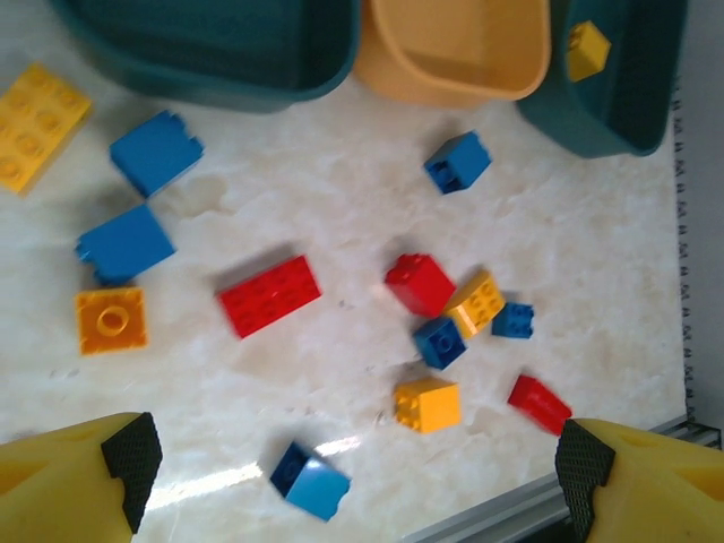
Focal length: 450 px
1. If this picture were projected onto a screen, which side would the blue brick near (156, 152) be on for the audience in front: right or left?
left
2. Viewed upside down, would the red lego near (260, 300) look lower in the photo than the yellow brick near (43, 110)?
no
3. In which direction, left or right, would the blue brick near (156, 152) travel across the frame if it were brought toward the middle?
right
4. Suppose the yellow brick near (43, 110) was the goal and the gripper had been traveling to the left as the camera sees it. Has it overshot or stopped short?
stopped short
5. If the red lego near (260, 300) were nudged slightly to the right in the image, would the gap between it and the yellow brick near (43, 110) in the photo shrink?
no
